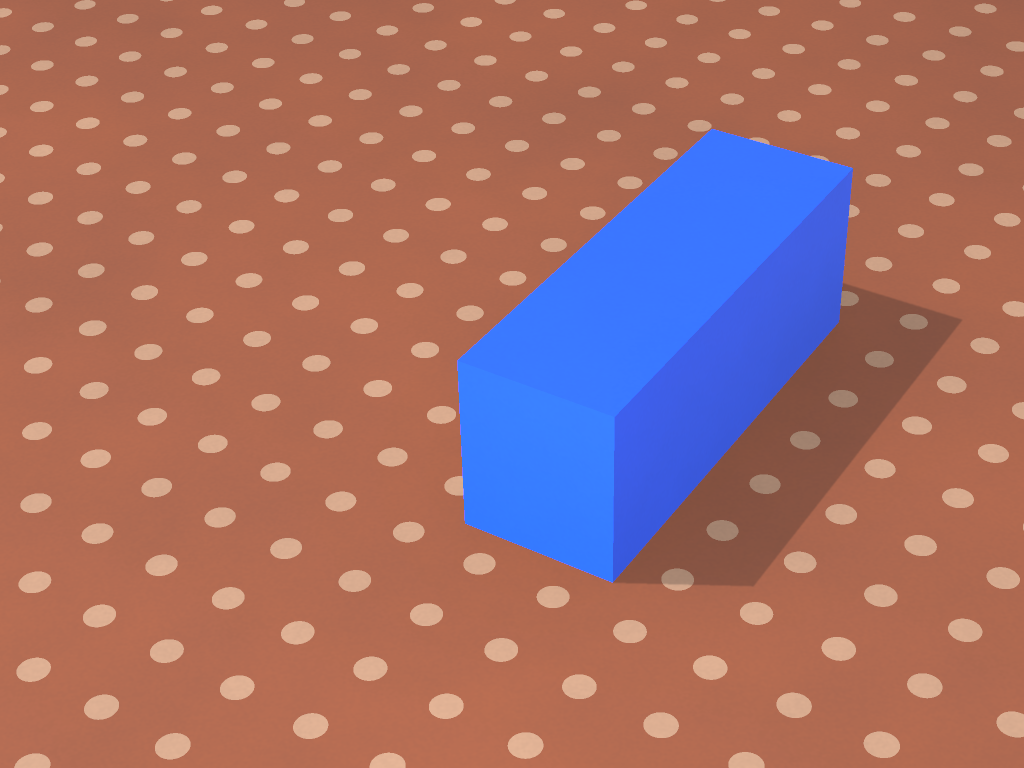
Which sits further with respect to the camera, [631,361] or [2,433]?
[2,433]

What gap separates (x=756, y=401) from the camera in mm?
380

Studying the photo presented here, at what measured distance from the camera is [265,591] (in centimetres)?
34.6

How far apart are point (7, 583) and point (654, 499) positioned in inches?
4.46

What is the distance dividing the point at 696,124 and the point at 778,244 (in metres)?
0.115

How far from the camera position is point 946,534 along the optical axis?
0.354 m

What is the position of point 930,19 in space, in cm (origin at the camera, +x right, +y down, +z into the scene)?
(10.7, -9.3, 51.5)

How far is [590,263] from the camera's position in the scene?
361 mm

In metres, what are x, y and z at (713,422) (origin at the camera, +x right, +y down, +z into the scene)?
(0.036, 0.007, 0.364)

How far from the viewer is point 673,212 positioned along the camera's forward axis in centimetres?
37.4

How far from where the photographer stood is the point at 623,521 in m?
0.341

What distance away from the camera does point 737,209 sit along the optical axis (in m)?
0.375

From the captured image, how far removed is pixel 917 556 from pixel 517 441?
2.88 inches

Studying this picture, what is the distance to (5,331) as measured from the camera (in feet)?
1.348

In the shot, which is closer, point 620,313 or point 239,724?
point 239,724

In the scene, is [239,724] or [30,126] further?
[30,126]

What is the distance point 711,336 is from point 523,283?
3.12 inches
